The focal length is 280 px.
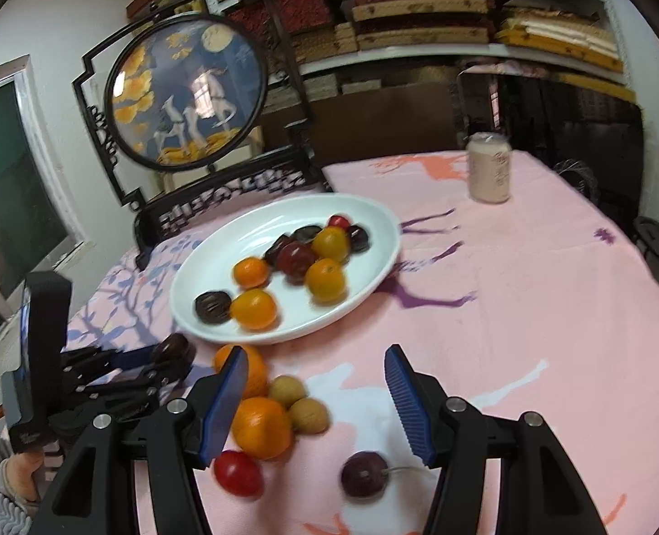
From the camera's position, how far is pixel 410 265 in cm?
27.0

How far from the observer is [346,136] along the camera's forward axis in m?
1.081

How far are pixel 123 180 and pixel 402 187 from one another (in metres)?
1.394

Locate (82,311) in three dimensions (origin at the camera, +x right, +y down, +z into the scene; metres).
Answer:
(-0.457, 0.076, 0.364)

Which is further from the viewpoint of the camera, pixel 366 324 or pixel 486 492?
pixel 366 324

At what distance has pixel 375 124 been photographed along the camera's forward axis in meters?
1.018

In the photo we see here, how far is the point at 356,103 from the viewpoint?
992mm

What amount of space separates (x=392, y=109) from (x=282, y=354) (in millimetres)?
1061

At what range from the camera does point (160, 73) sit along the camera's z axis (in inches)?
12.96

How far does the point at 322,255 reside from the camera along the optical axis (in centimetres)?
27.5

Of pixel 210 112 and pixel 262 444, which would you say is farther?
pixel 210 112

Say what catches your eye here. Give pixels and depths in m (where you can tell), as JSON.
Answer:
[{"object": "tomato", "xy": [237, 473], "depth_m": 0.121}, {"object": "cherry", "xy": [363, 475], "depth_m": 0.112}, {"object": "round painting", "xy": [186, 92], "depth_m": 0.366}, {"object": "plate", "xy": [381, 265]}, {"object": "pale drink can", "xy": [489, 167], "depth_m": 0.310}]

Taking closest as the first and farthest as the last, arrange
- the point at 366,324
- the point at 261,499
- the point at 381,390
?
the point at 261,499 < the point at 381,390 < the point at 366,324

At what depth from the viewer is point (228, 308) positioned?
0.250 meters

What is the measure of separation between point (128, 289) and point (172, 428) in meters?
0.452

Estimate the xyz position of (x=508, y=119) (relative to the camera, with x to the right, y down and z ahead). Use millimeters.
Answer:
(1800, -1493, 2085)

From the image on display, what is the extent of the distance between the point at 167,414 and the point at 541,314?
251mm

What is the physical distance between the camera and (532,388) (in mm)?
137
